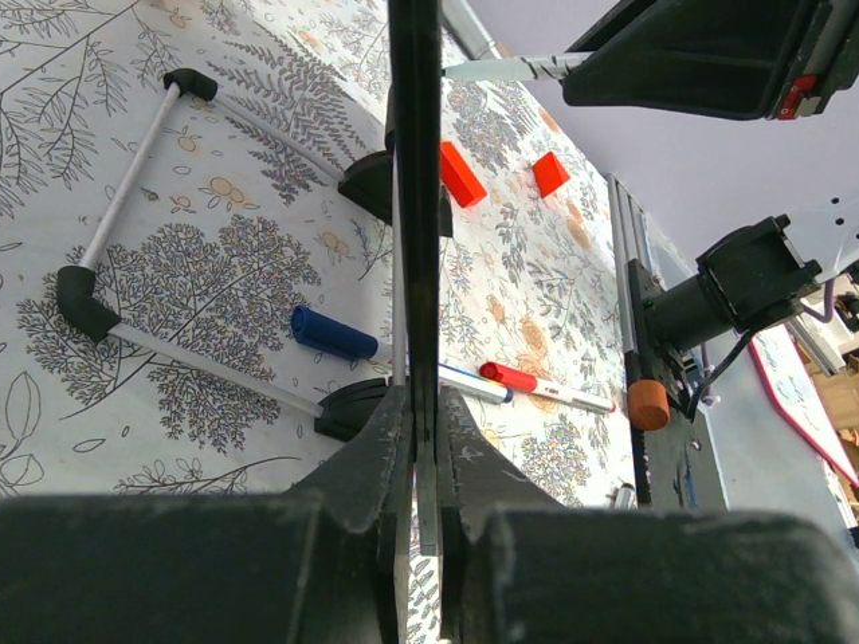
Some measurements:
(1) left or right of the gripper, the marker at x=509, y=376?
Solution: Right
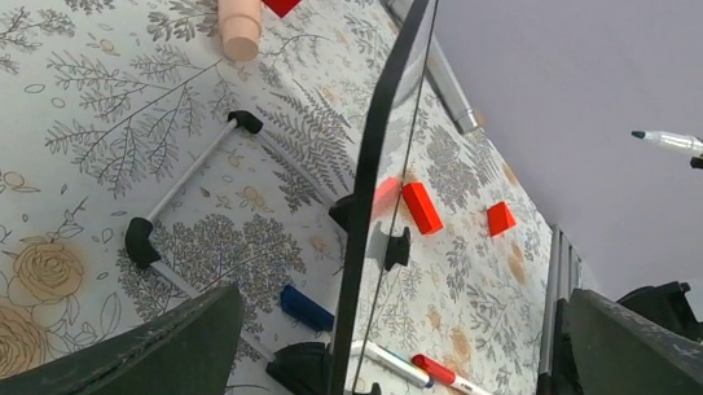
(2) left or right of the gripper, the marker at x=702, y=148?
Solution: Right
